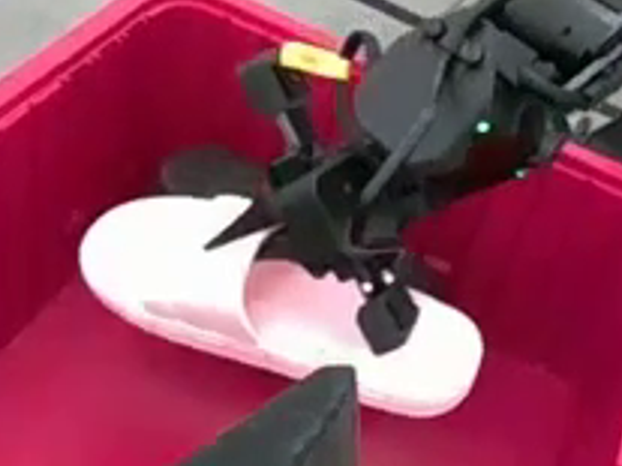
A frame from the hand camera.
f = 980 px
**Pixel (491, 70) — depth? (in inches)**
About 18.1in from the camera.

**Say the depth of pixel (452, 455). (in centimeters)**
It's roughly 71.6cm from the lens.

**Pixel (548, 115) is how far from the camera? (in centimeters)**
I'd estimate 49.1cm.

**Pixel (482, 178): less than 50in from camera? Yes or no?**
yes

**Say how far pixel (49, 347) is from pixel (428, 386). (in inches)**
I get 11.7in.

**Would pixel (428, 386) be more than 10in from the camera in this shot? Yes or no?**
yes

